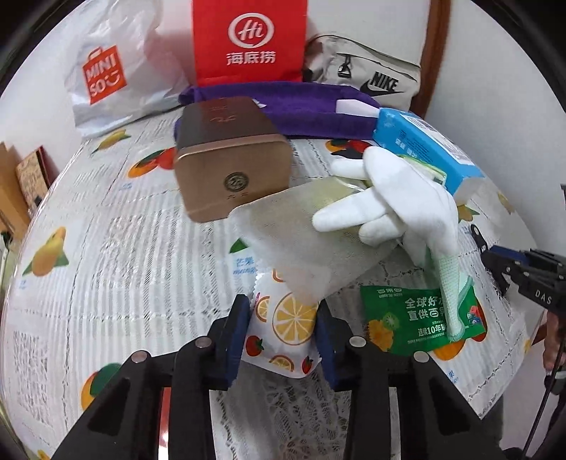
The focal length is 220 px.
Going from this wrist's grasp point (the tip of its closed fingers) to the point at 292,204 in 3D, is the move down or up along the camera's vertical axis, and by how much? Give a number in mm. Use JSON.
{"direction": "up", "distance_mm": 64}

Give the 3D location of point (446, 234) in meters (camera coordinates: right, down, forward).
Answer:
(0.101, -0.007, 0.103)

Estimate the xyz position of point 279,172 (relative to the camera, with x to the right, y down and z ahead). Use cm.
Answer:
(0.0, -5.3, 15.1)

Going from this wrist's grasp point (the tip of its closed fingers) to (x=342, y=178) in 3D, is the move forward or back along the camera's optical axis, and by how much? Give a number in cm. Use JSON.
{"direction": "forward", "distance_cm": 2.9}

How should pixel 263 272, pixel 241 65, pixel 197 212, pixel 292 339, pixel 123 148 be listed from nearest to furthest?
pixel 292 339 → pixel 263 272 → pixel 197 212 → pixel 123 148 → pixel 241 65

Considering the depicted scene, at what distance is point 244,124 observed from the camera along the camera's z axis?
14.1 centimetres

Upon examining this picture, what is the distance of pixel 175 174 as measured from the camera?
124 mm

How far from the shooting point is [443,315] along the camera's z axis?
122 millimetres

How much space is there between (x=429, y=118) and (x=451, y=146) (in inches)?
22.93

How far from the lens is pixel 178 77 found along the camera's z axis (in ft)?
0.972

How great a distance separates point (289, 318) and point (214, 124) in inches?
5.63

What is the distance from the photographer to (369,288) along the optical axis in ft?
0.445

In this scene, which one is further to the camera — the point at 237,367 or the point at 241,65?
the point at 241,65

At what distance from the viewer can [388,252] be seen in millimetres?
153

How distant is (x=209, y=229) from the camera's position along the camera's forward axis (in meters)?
0.160

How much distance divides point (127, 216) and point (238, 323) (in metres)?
0.151

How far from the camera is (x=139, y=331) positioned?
108 mm

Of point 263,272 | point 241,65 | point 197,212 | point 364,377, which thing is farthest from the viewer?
point 241,65

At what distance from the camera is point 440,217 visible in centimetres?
10.1

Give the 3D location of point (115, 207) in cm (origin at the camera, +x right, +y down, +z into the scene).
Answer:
(-16.3, -3.8, 16.8)

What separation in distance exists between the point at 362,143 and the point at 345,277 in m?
0.228

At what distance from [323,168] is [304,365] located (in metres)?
0.192

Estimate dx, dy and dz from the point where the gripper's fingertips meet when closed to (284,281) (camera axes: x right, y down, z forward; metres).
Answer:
(0.003, -0.015, -0.015)

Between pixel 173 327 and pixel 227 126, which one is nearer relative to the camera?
pixel 173 327

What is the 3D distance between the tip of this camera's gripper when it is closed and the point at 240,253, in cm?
4.3

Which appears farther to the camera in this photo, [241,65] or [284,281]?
[241,65]

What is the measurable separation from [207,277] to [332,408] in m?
0.110
